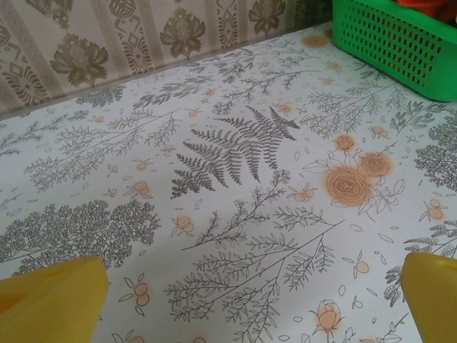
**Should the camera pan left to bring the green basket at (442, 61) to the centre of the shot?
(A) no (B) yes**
(A)

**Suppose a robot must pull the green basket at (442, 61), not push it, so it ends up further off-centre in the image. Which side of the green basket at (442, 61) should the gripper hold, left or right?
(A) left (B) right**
(B)

